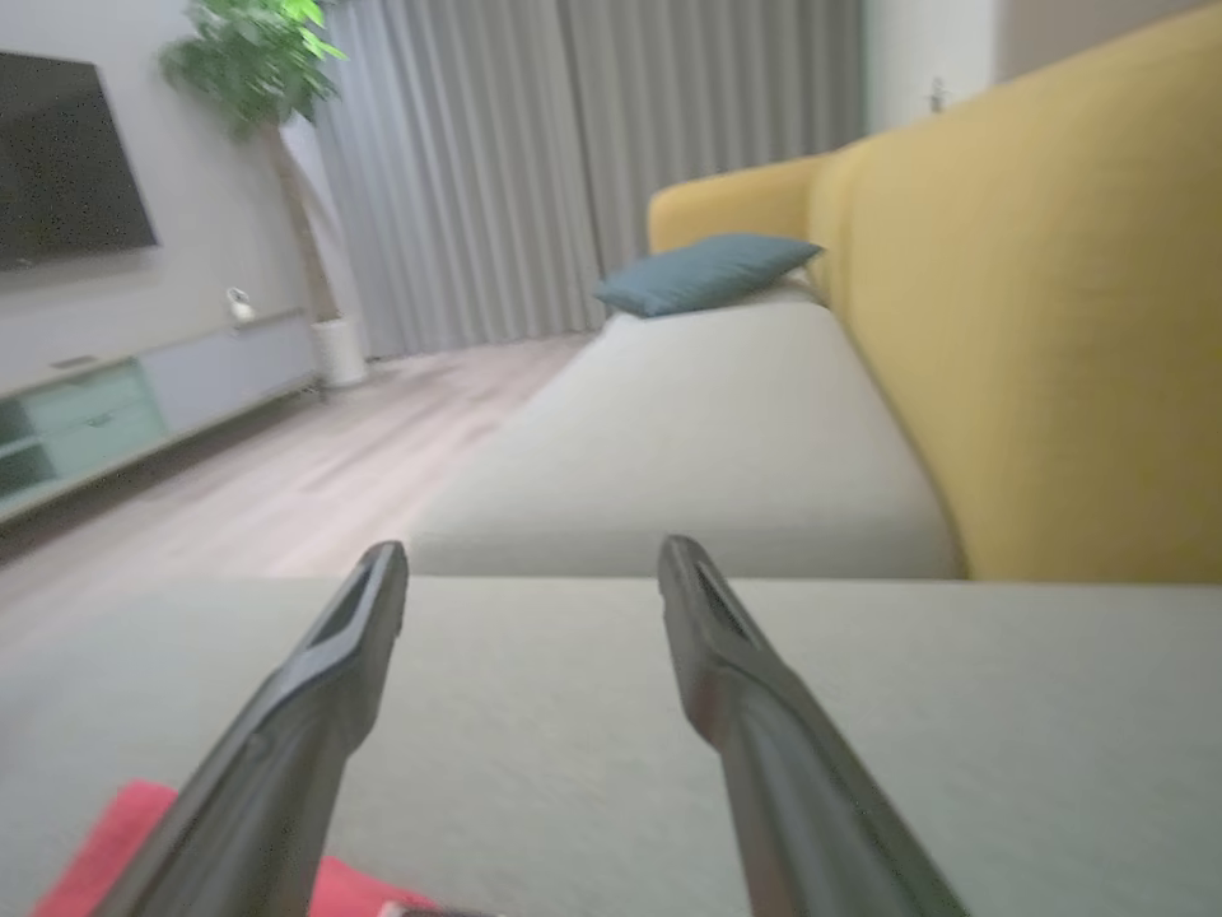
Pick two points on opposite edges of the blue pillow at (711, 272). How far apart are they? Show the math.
True span ~ 51.5 cm
Edge pixels: (612, 306), (805, 242)
Span in pixels = sqrt((805 - 612)**2 + (306 - 242)**2) = 203 px
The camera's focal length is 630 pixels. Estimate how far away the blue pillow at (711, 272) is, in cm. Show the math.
Distance from the camera = focal length * true span / span in pixels = 630 * 51.5 / 203 = 159.8 cm
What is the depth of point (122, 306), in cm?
263.7
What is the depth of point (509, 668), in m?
0.377
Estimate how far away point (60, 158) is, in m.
2.323
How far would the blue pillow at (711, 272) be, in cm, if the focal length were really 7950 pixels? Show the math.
Distance from the camera = focal length * true span / span in pixels = 7950 * 51.5 / 203 = 2016.9 cm
